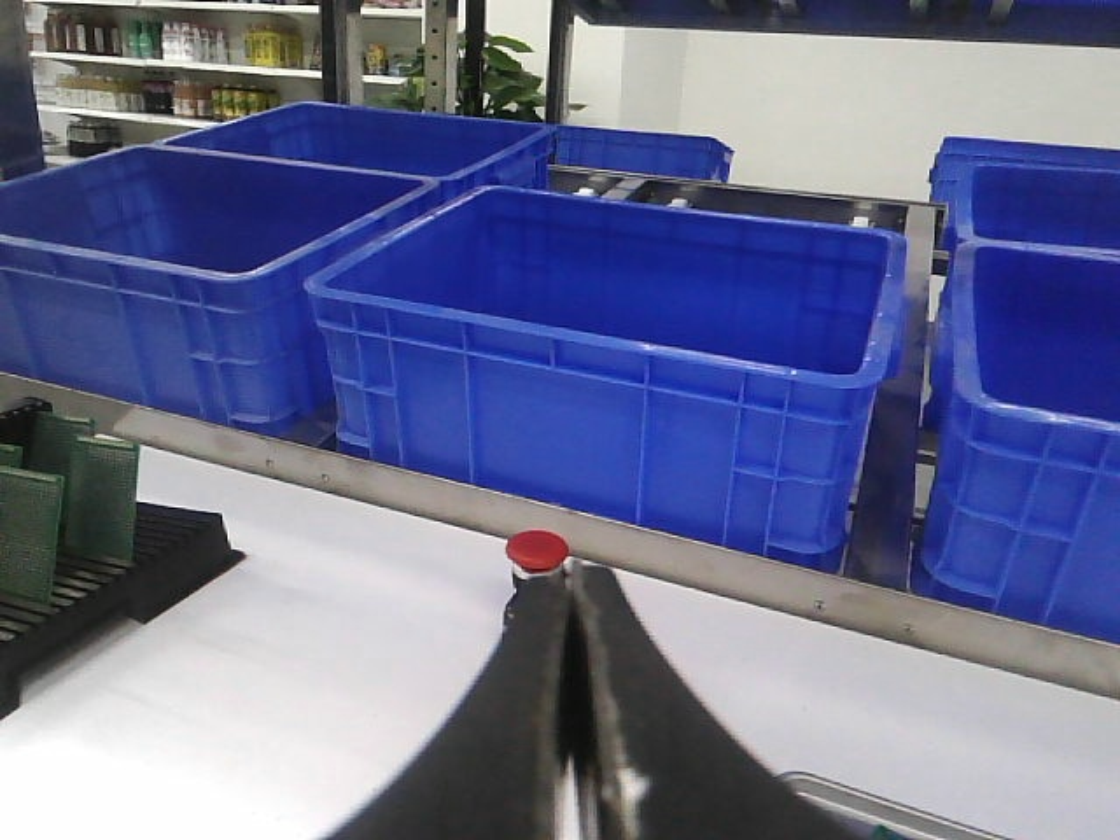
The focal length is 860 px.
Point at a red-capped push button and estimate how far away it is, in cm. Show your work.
Pixel: (538, 552)
Endpoints: (506, 552), (567, 552)
Apparent size = 567 - 506 = 61 px
Real size ~ 3.7 cm
Depth = focal length * real size / apparent size = 860 * 3.7 / 61 = 52.2 cm
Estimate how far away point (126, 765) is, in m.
0.448
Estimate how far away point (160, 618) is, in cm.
56.1
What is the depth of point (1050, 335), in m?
0.760
